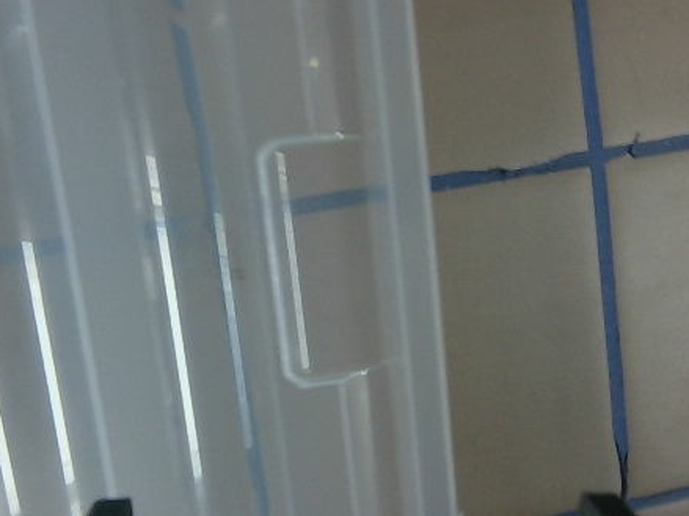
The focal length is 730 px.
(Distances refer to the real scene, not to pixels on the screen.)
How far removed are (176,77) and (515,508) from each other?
13.77 inches

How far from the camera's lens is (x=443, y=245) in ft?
1.476

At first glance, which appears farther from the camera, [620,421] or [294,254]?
[620,421]

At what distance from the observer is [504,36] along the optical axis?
434 millimetres

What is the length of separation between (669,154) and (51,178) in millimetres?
376

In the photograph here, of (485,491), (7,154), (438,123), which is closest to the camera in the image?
(7,154)

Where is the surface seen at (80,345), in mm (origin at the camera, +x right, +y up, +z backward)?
(-155, -52, -419)

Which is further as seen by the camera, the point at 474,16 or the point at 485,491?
the point at 485,491

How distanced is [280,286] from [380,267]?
6.2 cm

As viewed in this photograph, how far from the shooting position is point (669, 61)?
0.456m

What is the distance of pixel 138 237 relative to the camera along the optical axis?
16.34 inches

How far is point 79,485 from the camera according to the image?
43.3 centimetres

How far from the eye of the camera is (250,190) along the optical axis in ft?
1.387

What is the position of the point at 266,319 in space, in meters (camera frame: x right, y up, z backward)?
(-0.047, -0.037, -0.437)

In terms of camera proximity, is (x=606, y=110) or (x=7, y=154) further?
(x=606, y=110)

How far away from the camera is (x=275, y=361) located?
0.443 metres

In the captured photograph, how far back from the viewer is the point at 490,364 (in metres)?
0.469

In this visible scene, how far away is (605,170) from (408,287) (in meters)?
0.143

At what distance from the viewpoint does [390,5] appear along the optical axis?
16.51 inches

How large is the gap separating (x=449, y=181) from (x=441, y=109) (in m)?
0.044

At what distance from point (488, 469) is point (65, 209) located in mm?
312

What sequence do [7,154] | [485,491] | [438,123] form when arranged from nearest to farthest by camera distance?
1. [7,154]
2. [438,123]
3. [485,491]

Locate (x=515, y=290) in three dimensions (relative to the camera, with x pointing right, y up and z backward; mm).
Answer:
(107, -21, -463)
